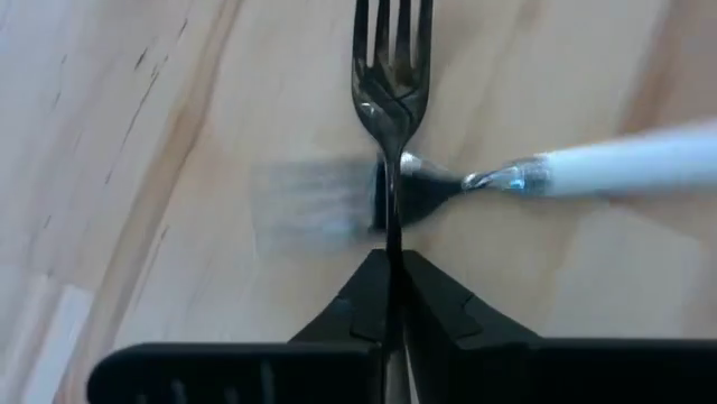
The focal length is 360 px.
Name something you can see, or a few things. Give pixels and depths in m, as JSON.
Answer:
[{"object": "white-handled fork", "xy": [627, 168], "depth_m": 0.113}, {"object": "dark fork", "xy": [391, 67], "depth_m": 0.113}]

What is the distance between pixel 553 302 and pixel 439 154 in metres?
0.062

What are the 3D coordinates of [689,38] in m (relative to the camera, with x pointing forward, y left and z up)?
(0.120, -0.110, 0.056)

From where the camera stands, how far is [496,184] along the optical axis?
0.374ft

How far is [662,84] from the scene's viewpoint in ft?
0.394

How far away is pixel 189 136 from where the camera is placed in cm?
11.5

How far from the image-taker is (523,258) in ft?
0.389

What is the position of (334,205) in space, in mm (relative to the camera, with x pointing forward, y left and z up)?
(117, 9, 0)

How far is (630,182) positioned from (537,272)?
0.134 ft

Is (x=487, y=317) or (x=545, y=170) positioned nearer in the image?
(x=487, y=317)

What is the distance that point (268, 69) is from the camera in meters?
0.116

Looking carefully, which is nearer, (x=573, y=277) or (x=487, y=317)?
(x=487, y=317)

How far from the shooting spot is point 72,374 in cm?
11.4

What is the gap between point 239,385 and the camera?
0.035 metres

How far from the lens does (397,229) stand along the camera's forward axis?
112 mm

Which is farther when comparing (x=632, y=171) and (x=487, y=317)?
(x=632, y=171)

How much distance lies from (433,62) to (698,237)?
107 mm

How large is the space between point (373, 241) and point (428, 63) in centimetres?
5.9
